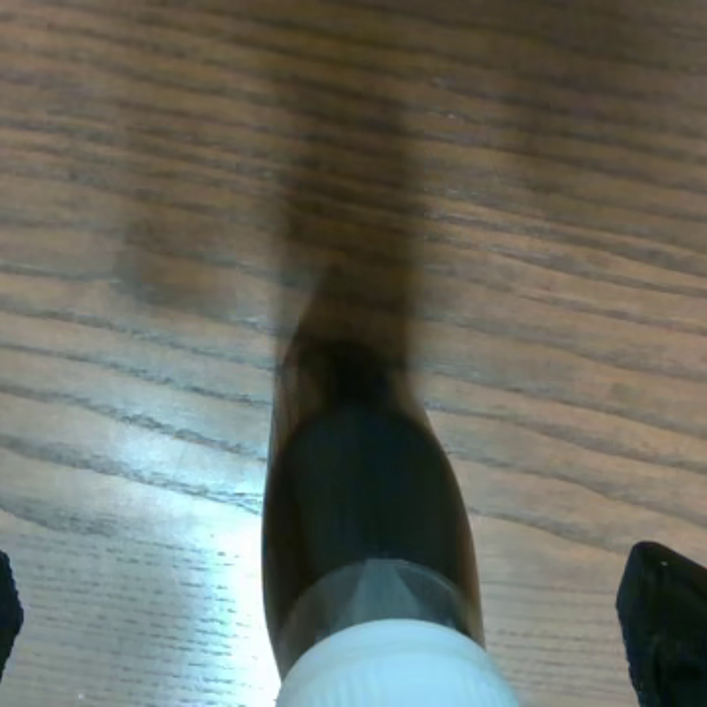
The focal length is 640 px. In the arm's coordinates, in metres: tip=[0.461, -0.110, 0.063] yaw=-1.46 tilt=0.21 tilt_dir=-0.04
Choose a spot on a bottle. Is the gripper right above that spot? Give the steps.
Bottle: at (370, 566)
Going straight down, the gripper lands at: (296, 579)
Gap right in the picture ≈ 0.009 m
Gap up in the picture ≈ 0.010 m
Picture right, in the arm's axes = (cos(yaw), sin(yaw)) = (cos(-1.46), sin(-1.46)) = (0.111, -0.994)
Picture up, in the arm's axes = (-sin(yaw), cos(yaw)) = (0.994, 0.111)
Move = gap right × picture right + gap up × picture up = 0.009 × (0.111, -0.994) + 0.010 × (0.994, 0.111) = (0.011, -0.008) m
New position = tip + move = (0.461, -0.110) + (0.011, -0.008) = (0.472, -0.118) m
Length of the move = √(0.011² + (-0.008)²) = 0.014 m
Lined up (within 0.02 m)? 0.014 < 0.02, so yes
